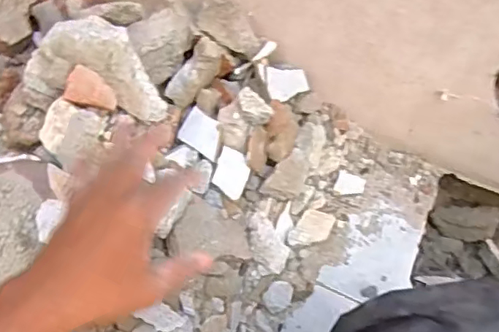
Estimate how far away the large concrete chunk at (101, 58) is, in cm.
64.2
